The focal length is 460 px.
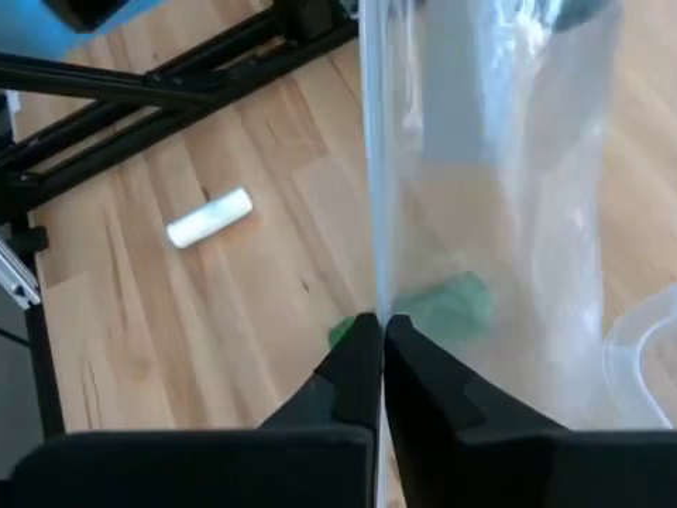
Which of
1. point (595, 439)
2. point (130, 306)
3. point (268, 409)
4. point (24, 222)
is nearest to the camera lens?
point (595, 439)

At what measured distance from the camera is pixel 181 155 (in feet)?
1.519

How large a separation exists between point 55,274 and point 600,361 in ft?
1.591

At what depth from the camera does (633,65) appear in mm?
395

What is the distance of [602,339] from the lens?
331mm

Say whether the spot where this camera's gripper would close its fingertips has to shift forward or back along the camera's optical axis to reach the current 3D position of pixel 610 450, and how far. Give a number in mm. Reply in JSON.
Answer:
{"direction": "back", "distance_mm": 74}

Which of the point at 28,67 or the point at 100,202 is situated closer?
the point at 28,67

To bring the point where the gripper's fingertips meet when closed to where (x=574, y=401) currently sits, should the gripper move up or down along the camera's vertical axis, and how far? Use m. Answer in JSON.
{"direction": "down", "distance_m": 0.086}

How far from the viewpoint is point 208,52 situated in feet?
1.553

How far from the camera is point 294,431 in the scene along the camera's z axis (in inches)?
1.41

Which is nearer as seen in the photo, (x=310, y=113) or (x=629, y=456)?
(x=629, y=456)

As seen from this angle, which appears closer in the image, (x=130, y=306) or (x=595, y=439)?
(x=595, y=439)

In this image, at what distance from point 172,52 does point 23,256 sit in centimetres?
26.9

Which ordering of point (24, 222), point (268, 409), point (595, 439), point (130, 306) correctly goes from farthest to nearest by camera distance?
1. point (24, 222)
2. point (130, 306)
3. point (268, 409)
4. point (595, 439)

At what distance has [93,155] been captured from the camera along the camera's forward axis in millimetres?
469

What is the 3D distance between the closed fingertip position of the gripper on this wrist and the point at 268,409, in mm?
281

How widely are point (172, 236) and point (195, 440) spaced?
0.393 meters

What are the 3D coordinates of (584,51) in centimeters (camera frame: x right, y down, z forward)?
(22.0, -18.1, 40.5)

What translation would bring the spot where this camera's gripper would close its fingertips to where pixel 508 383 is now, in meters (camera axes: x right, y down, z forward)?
(0.115, 0.077, 0.228)

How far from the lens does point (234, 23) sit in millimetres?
504

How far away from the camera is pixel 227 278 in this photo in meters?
0.407

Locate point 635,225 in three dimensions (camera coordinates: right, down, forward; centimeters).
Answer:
(23.0, -2.2, 35.1)

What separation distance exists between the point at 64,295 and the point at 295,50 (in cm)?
32.9

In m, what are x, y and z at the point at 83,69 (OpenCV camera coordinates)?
(-0.218, -0.157, 0.389)

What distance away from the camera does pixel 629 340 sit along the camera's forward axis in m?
0.325

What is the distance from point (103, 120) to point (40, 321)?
0.214 m

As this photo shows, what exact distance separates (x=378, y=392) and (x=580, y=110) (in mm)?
404
